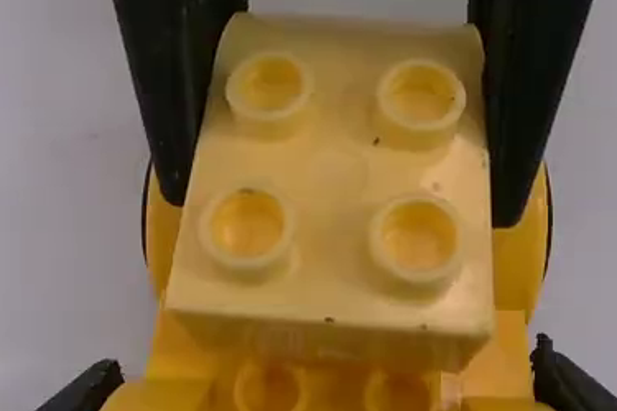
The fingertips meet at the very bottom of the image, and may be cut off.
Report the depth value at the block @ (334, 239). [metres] 0.070 meters.
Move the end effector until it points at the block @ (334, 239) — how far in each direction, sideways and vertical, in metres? About 0.001 meters to the right and 0.034 meters up.
